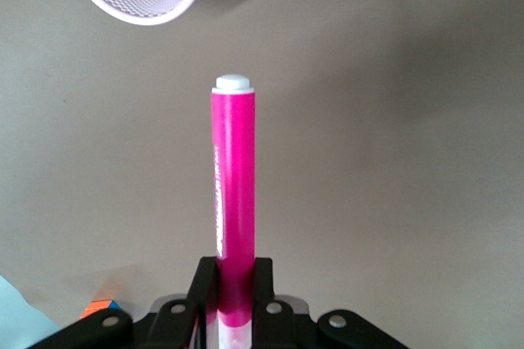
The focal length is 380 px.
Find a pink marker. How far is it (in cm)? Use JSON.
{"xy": [232, 98], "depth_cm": 12.3}
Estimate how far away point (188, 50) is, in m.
0.32
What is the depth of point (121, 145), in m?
0.41
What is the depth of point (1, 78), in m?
0.41
